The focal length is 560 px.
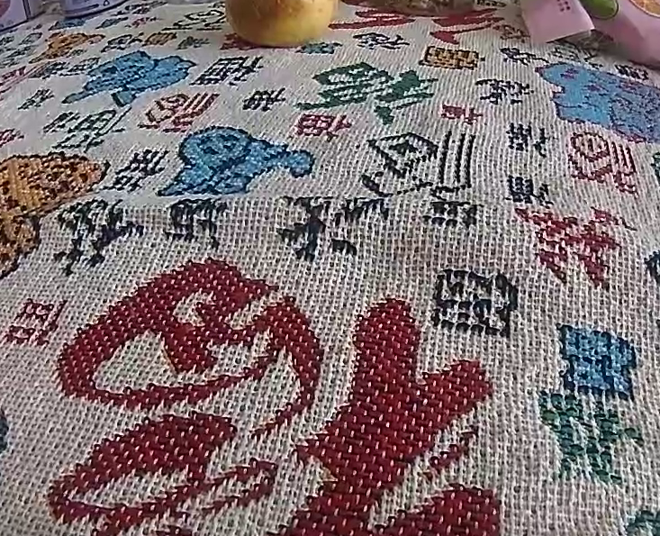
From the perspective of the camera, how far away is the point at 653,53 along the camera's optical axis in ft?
1.010

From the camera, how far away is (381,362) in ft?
0.460

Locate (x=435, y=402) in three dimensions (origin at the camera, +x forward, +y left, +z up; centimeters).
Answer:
(13.1, -2.6, -3.2)

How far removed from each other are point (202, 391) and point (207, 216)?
0.064 meters

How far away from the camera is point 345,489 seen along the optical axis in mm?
114

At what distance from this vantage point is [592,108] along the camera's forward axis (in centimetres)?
26.1

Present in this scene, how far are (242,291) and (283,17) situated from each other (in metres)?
0.199

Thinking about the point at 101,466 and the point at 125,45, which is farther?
the point at 125,45

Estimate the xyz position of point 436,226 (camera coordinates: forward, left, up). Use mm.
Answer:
(165, -32, 13)

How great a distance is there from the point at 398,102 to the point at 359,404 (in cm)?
16.6

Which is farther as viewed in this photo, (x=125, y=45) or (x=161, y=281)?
(x=125, y=45)

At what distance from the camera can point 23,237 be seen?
18.4 centimetres

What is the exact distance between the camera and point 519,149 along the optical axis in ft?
0.719

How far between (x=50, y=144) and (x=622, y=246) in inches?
9.73

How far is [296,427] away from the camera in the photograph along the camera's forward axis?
0.126m

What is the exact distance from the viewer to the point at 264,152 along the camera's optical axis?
21.9 cm

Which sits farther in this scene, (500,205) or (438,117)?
(438,117)

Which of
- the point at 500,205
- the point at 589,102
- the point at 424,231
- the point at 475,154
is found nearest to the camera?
the point at 424,231

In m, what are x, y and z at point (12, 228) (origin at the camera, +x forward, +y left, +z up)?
(0.188, 0.121, 0.021)

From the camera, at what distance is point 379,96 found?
25.7 centimetres

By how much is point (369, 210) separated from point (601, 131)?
0.140m

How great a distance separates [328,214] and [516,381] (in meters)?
0.075

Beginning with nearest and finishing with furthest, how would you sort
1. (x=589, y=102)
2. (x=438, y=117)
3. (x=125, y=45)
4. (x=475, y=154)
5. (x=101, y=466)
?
1. (x=101, y=466)
2. (x=475, y=154)
3. (x=438, y=117)
4. (x=589, y=102)
5. (x=125, y=45)
